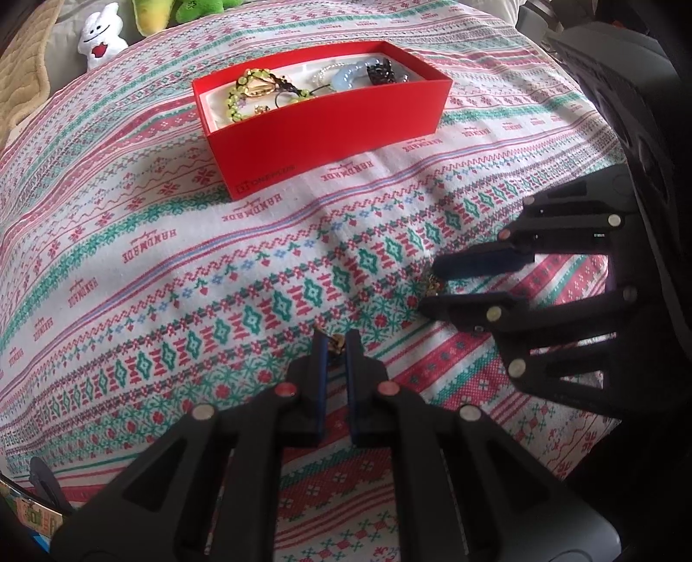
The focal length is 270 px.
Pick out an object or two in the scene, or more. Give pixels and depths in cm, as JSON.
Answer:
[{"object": "small gold earring", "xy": [335, 342], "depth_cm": 12.5}, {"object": "bedspread", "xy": [129, 259], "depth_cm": 12.8}]

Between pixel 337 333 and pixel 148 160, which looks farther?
pixel 148 160

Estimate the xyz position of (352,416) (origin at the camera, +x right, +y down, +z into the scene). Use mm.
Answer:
(5, 44, 72)

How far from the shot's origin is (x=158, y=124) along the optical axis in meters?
0.185

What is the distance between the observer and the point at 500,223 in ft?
0.513

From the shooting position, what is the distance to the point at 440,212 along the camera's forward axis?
16.4cm

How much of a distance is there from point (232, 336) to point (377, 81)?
20.6 centimetres

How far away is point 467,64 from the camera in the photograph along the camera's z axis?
27.6cm

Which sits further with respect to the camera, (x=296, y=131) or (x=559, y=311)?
(x=296, y=131)

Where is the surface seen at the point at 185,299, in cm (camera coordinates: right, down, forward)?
(-8.2, 1.5, 12.9)

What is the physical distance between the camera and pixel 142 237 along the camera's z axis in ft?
0.437

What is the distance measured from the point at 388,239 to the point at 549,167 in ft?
0.727

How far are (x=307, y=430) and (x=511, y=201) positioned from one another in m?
0.201

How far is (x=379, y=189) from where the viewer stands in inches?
6.74

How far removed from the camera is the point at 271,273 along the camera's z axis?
0.460 feet

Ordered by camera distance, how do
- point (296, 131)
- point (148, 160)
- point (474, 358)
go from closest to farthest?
point (474, 358) → point (296, 131) → point (148, 160)

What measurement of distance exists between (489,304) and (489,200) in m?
0.103

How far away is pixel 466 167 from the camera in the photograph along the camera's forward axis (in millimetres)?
179
